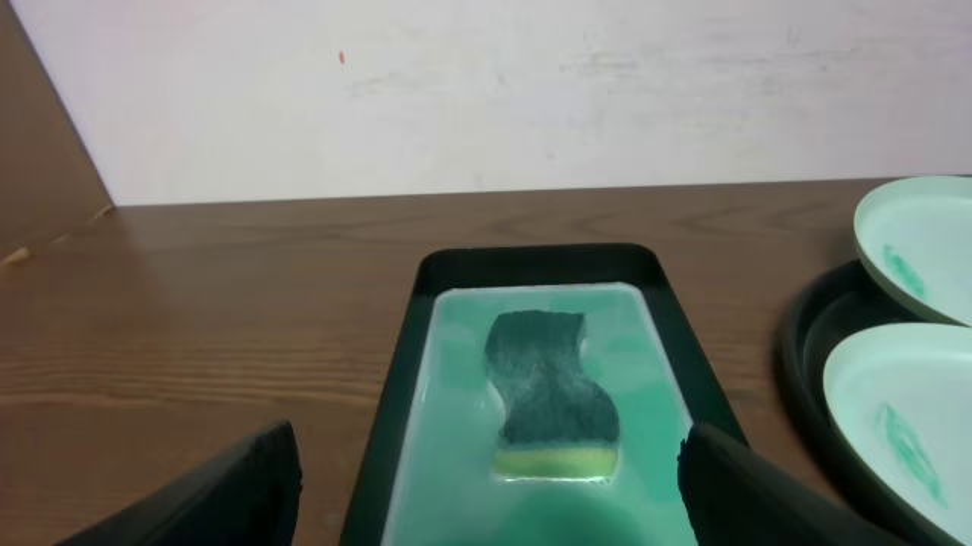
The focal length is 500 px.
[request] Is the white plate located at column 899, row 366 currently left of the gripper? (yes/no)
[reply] no
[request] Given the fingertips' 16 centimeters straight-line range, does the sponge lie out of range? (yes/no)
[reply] yes
